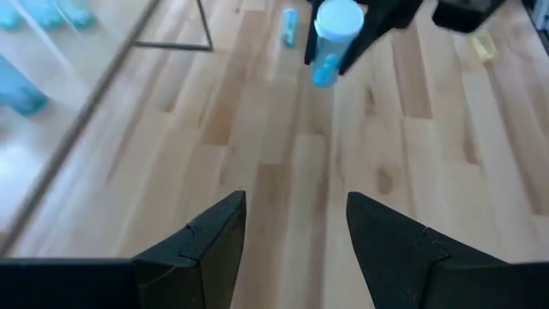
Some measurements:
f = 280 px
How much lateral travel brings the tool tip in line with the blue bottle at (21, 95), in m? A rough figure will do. left 0.20
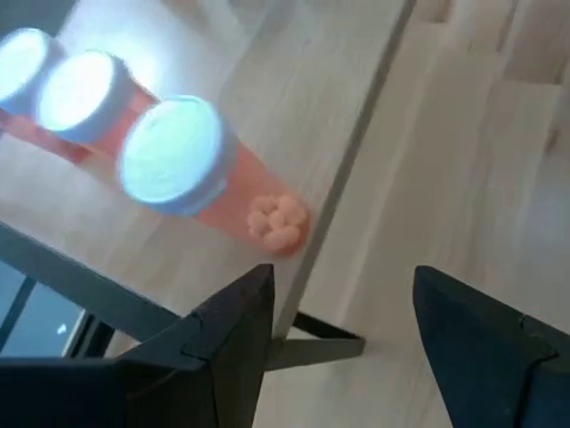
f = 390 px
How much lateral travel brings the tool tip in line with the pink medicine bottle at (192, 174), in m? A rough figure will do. left 0.04
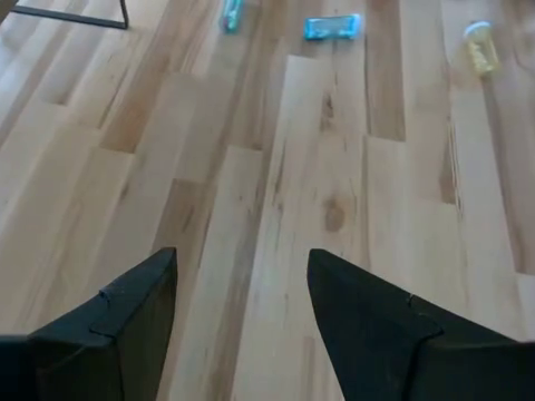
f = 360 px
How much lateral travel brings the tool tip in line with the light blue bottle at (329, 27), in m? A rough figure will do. right 0.12
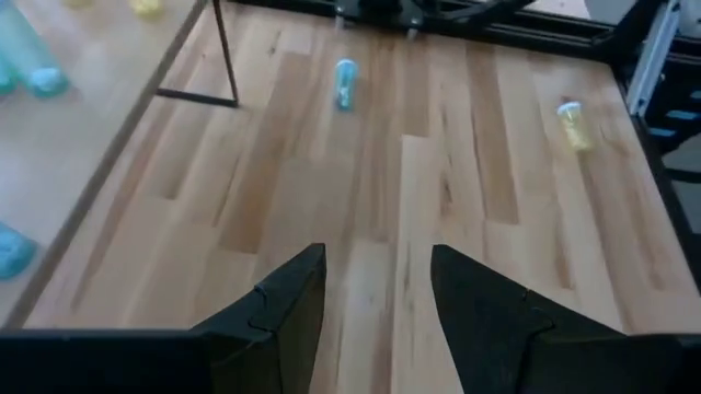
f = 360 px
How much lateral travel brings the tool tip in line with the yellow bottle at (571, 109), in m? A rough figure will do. right 0.27
